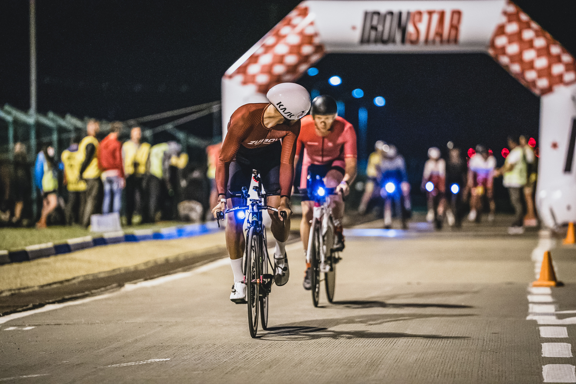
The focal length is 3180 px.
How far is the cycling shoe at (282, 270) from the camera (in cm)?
2003.0
